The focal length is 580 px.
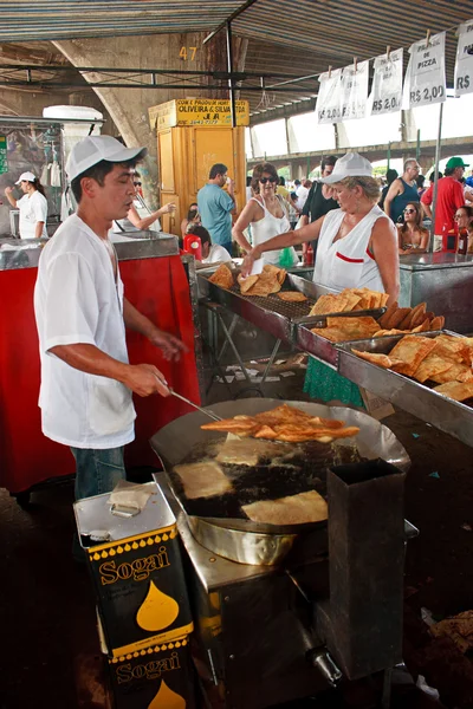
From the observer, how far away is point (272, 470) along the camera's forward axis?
2.20m

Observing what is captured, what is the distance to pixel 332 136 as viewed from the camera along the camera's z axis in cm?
2316

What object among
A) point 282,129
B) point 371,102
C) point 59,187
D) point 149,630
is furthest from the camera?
point 282,129

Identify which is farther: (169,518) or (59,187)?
(59,187)

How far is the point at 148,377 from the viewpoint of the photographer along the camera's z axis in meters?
2.34

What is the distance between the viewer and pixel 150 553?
1.80 meters

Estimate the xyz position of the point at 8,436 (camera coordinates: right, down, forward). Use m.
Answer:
(-1.55, 0.56, 3.94)

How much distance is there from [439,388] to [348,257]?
1.75 m

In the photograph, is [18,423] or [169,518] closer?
[169,518]

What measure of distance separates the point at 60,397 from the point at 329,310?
5.41ft

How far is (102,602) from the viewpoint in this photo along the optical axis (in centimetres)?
177

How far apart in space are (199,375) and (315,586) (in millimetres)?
2991

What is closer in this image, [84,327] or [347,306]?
[84,327]

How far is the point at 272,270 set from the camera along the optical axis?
15.2 ft

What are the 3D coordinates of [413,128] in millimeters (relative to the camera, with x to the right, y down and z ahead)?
(5817, -7451, 19031)

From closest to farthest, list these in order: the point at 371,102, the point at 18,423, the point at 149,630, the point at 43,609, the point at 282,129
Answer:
the point at 149,630
the point at 43,609
the point at 18,423
the point at 371,102
the point at 282,129

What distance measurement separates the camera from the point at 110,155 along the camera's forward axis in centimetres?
250

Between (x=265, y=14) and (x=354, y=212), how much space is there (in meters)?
5.84

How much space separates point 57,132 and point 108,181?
682 centimetres

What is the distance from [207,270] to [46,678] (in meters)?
3.83

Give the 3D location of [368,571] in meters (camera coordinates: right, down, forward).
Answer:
(0.32, 0.53, 1.42)

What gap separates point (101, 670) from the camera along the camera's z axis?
2.68 m

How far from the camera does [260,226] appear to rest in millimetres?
6707
